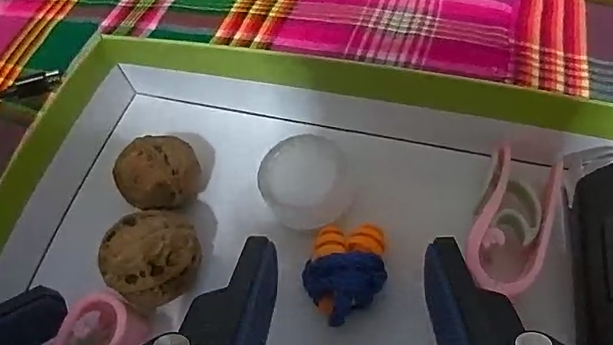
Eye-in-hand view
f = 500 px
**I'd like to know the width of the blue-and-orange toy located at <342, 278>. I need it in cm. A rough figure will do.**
Approx. 2cm.

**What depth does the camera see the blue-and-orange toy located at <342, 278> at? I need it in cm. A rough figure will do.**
Approx. 13cm.

